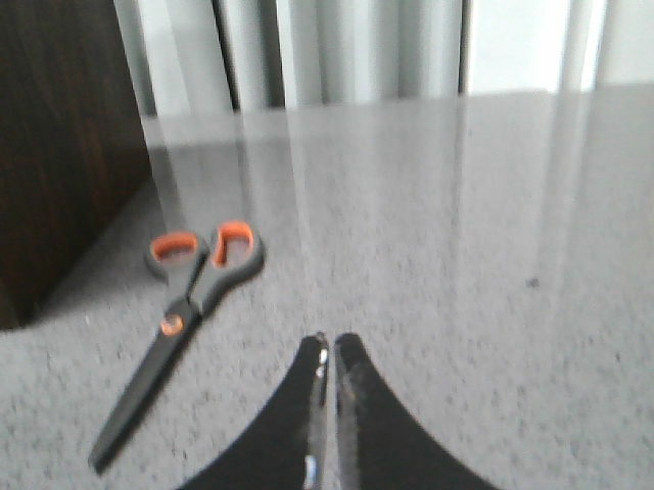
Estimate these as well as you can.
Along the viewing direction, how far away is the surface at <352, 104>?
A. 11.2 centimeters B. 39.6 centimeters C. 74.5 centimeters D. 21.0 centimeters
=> C
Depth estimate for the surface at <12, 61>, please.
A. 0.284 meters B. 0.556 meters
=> A
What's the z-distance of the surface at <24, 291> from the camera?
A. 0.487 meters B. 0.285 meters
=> B
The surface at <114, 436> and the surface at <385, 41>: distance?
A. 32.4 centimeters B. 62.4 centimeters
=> B
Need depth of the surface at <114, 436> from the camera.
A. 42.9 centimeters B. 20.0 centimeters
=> B
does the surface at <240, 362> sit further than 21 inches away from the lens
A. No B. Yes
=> A
